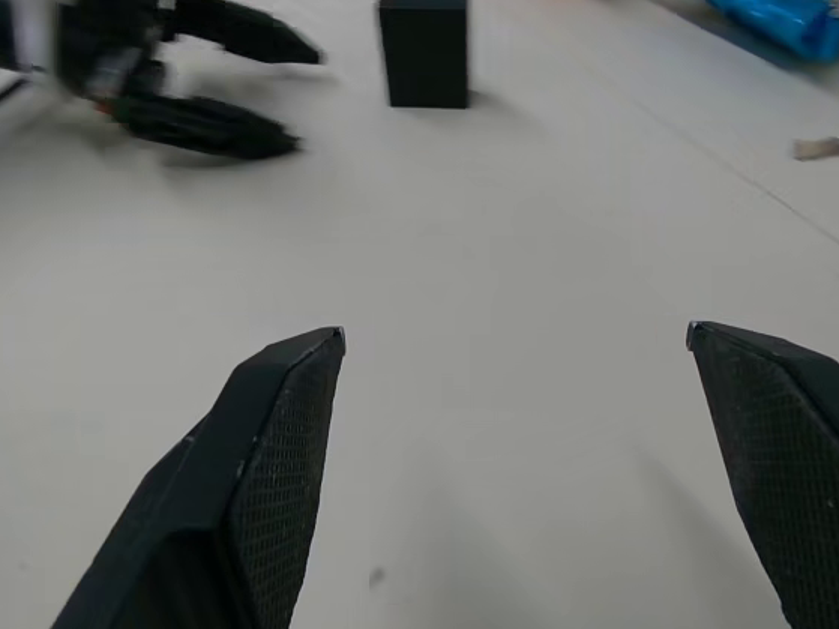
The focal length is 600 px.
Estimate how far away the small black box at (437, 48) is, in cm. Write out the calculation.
Physical size ≈ 4.1 cm
Endpoints: (383, 49), (468, 48)
Size in pixels = √((468 - 383)² + (49 - 48)²) = 85 px
Depth = focal length · physical size / size in pixels = 600 · 4.1 / 85 = 28.9 cm
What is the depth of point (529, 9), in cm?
40.6
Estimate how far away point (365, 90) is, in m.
0.334
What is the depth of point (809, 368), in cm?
7.4
